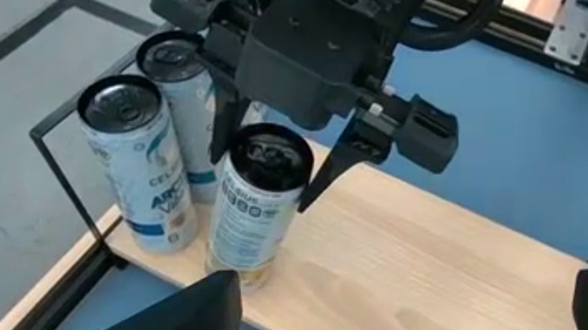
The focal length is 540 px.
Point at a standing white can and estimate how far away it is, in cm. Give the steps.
Pixel: (258, 204)
Opposite edges: (218, 188), (293, 216)
Span in pixels = √((293 − 218)² + (216 − 188)²) = 80 px
Actual span ≈ 5.3 cm
Distance from the camera = focal length × actual span ÷ span in pixels = 540 × 5.3 ÷ 80 = 35.8 cm
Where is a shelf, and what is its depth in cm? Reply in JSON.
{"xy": [437, 310], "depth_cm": 46.8}
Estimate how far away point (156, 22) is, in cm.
184.3
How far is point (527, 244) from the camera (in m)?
0.52
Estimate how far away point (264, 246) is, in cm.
39.5
